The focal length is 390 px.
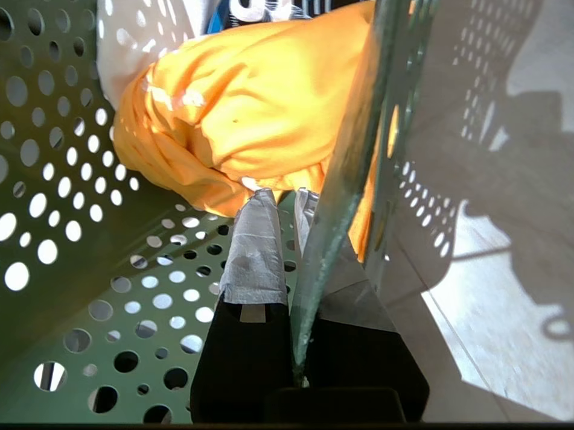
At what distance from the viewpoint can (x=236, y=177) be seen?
0.835ft

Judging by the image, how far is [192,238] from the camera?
25.6 centimetres

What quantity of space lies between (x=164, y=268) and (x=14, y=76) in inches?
5.11

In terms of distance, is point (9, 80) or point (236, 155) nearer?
point (9, 80)

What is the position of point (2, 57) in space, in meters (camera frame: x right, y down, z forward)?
(-0.133, -0.074, 0.171)

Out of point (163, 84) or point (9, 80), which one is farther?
point (163, 84)

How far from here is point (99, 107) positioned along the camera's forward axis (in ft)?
0.749

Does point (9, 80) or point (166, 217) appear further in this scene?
point (166, 217)

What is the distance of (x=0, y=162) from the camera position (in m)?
0.172

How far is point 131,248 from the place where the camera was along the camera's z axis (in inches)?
9.34

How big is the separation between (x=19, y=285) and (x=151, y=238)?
0.265 ft

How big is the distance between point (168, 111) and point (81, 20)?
0.069 meters

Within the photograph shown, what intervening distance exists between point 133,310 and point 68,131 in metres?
0.108

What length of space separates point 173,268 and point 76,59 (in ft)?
0.438

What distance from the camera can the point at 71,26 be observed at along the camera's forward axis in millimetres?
206

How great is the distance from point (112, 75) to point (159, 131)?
0.044 meters

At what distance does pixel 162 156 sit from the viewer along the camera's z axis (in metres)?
0.244

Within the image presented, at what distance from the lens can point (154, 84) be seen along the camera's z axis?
246 mm

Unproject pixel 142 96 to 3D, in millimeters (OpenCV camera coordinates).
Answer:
(-92, -76, 242)

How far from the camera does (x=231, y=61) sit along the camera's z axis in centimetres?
24.7

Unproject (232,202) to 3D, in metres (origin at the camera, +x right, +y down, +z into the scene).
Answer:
(-0.038, -0.008, 0.265)
